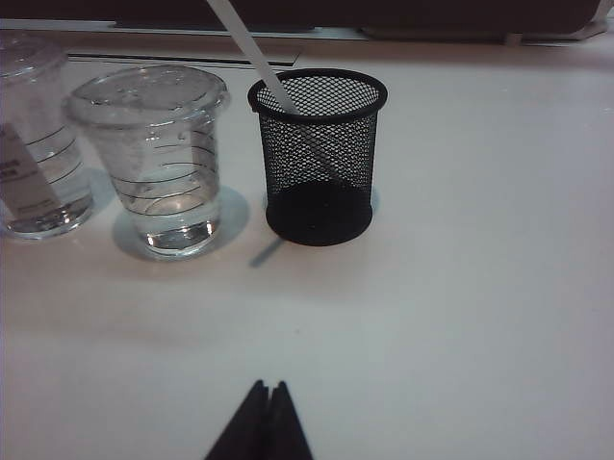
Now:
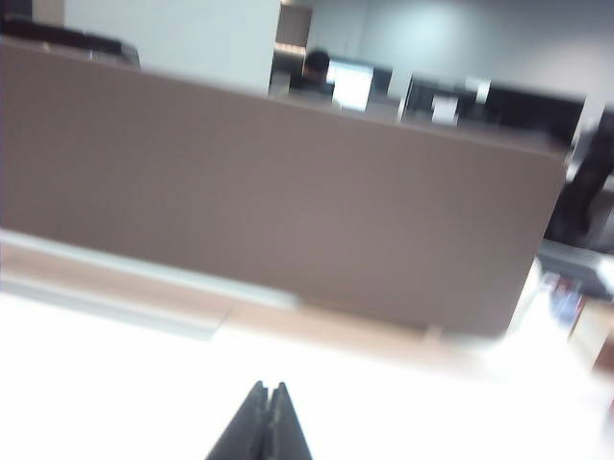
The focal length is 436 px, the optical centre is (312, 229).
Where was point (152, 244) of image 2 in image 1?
out of view
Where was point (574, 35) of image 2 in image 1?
out of view
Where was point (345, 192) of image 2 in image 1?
out of view
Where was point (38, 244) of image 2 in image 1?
[95, 26]
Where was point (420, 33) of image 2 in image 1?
out of view
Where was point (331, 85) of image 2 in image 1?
out of view
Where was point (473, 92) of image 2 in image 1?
out of view
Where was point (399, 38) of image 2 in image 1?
out of view
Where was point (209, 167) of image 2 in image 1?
out of view
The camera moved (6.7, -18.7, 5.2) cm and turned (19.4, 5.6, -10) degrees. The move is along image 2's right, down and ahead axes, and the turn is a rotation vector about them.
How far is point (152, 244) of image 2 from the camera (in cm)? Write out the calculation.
Same point in image 1: out of view, so can't triangulate
Depth by eye ≈ 72.8 cm
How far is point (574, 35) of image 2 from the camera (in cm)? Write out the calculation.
Same point in image 1: out of view, so can't triangulate
Depth by eye ≈ 416.7 cm
